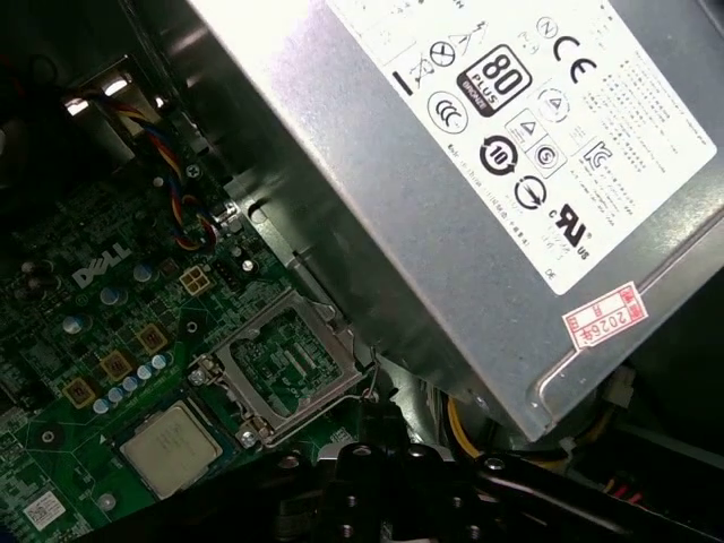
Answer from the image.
[request] Of the spot at pixel (448,252) and the spot at pixel (231,484), which sits deeper in the scene?
[reply] The spot at pixel (231,484).
[request] camera to the spot at pixel (266,447) distance pls
Roughly is fine.
[reply] 20 cm.
[request] Which object, the spot at pixel (327,55) or the spot at pixel (285,166), has more distance to the camera?
[reply] The spot at pixel (285,166).
[request] Camera-to-spot at pixel (266,474) range? Roughly is fine.
[reply] 10 cm.
[request] At what distance from the camera does the spot at pixel (644,214) appear? Roughly is fine.
[reply] 8 cm.
[request] Between the spot at pixel (285,166) and the spot at pixel (327,55), what's the distance? Roughly is fine.
[reply] 3 cm.
